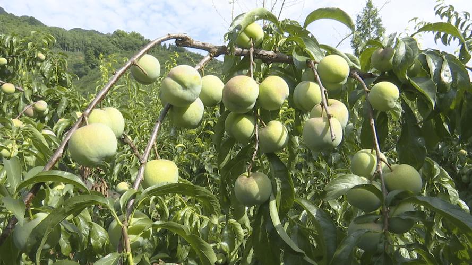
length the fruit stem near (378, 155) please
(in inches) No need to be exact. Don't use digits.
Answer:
Ten inches.
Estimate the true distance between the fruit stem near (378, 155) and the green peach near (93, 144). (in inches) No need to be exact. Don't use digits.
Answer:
Fifteen inches.
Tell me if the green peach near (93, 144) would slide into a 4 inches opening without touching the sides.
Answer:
Yes.
